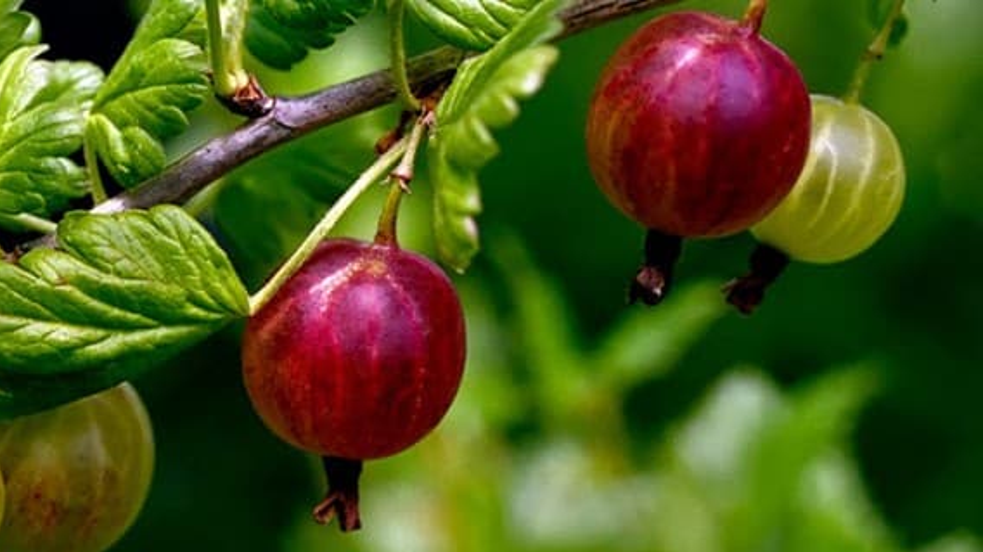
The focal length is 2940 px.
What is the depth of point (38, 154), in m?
0.243
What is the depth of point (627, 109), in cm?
22.9
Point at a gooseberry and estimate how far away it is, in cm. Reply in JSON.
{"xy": [353, 360], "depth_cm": 22.8}
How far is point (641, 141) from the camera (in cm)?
22.8
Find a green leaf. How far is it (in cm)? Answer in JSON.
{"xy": [101, 296], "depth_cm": 23.1}
